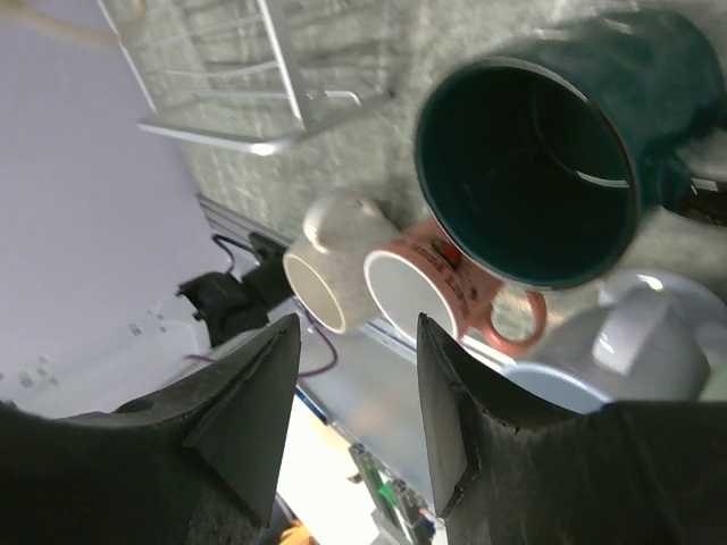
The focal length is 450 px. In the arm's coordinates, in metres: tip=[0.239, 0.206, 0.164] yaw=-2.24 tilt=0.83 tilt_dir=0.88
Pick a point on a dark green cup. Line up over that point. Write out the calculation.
Dark green cup: pixel (549, 136)
Where the gripper would land: (584, 154)
Gap right in the image ≈ -0.019 m
Gap up in the image ≈ 0.002 m
Image right, in the arm's axes = (cos(yaw), sin(yaw)) = (cos(-2.24), sin(-2.24)) = (-0.620, -0.784)
Image up, in the arm's axes = (-sin(yaw), cos(yaw)) = (0.784, -0.620)
Move = gap right * image right + gap up * image up = -0.019 * (-0.620, -0.784) + 0.002 * (0.784, -0.620) = (0.013, 0.014) m
Target = tip + move = (0.239, 0.206) + (0.013, 0.014) = (0.252, 0.220) m
Distance to move = sqrt(0.013^2 + 0.014^2) = 0.019 m
Lined up before moving (within 0.02 m)? 0.019 < 0.02, so yes
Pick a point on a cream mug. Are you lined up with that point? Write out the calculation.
Cream mug: pixel (344, 224)
Where the gripper would land: (584, 154)
Gap right in the image ≈ -0.132 m
Gap up in the image ≈ -0.107 m
Image right, in the arm's axes = (cos(yaw), sin(yaw)) = (cos(-2.24), sin(-2.24)) = (-0.620, -0.784)
Image up, in the arm's axes = (-sin(yaw), cos(yaw)) = (0.784, -0.620)
Move = gap right * image right + gap up * image up = -0.132 * (-0.620, -0.784) + (-0.107) * (0.784, -0.620) = (-0.002, 0.170) m
Target = tip + move = (0.239, 0.206) + (-0.002, 0.170) = (0.237, 0.376) m
Distance to move = sqrt((-0.002)^2 + 0.170^2) = 0.170 m
Lined up (within 0.02 m)? 0.170 >= 0.02, so no
